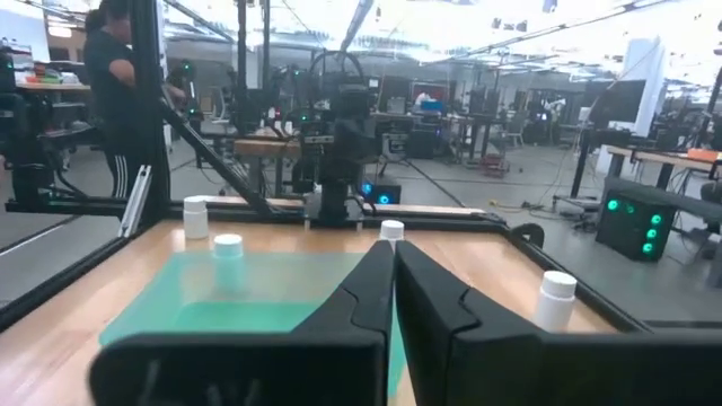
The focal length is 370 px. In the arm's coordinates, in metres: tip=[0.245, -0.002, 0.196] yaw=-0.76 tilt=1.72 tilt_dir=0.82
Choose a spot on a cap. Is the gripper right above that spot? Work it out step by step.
Cap: pixel (560, 282)
Going straight down, the gripper lands: below the picture
Gap right in the picture ≈ 0.237 m
Gap up in the picture ≈ 0.304 m
Picture right, in the arm's axes = (cos(yaw), sin(yaw)) = (cos(-0.76), sin(-0.76)) = (0.725, -0.689)
Picture up, in the arm's axes = (-sin(yaw), cos(yaw)) = (0.689, 0.725)
Move = gap right × picture right + gap up × picture up = 0.237 × (0.725, -0.689) + 0.304 × (0.689, 0.725) = (0.381, 0.057) m
Goal = tip + move = (0.245, -0.002) + (0.381, 0.057) = (0.626, 0.055) m
Length of the move = √(0.381² + 0.057²) = 0.385 m
Lined up (within 0.02 m)? 0.385 ≥ 0.02, so no
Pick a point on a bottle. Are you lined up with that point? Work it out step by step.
Bottle: pixel (555, 305)
Going straight down, the gripper lands: below the picture
Gap right in the picture ≈ 0.233 m
Gap up in the picture ≈ 0.298 m
Picture right, in the arm's axes = (cos(yaw), sin(yaw)) = (cos(-0.76), sin(-0.76)) = (0.725, -0.689)
Picture up, in the arm's axes = (-sin(yaw), cos(yaw)) = (0.689, 0.725)
Move = gap right × picture right + gap up × picture up = 0.233 × (0.725, -0.689) + 0.298 × (0.689, 0.725) = (0.374, 0.056) m
Goal = tip + move = (0.245, -0.002) + (0.374, 0.056) = (0.619, 0.054) m
Length of the move = √(0.374² + 0.056²) = 0.378 m
Lined up (within 0.02 m)? 0.378 ≥ 0.02, so no
